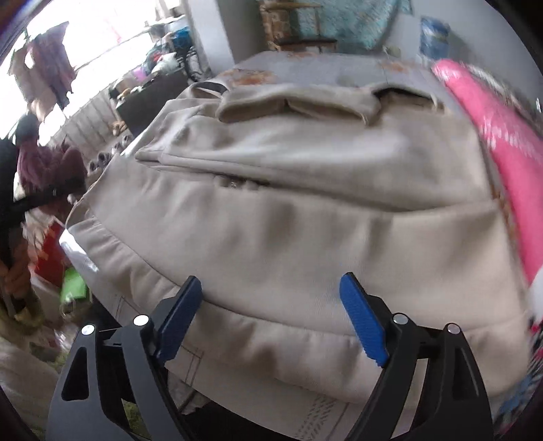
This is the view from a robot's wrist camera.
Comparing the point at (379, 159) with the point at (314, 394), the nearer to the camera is the point at (314, 394).
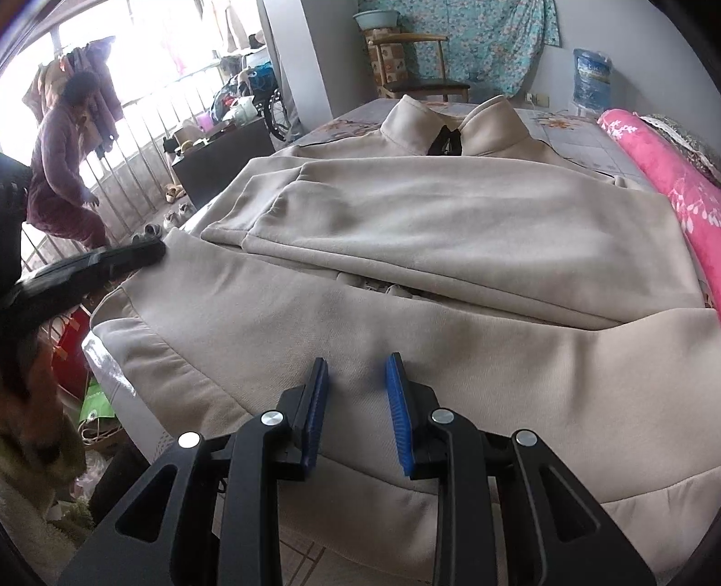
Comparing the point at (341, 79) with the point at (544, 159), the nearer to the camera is the point at (544, 159).
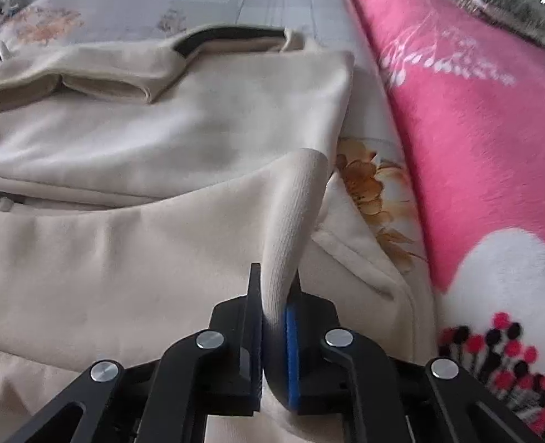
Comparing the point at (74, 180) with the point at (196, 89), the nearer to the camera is the point at (74, 180).
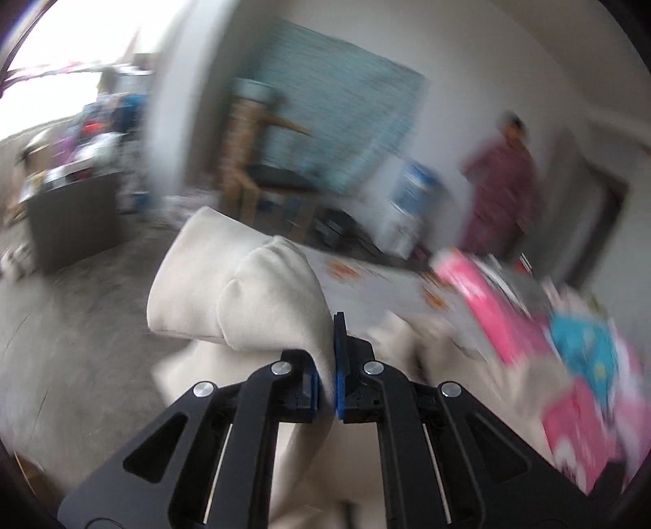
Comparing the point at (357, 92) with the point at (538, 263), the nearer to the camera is the point at (357, 92).
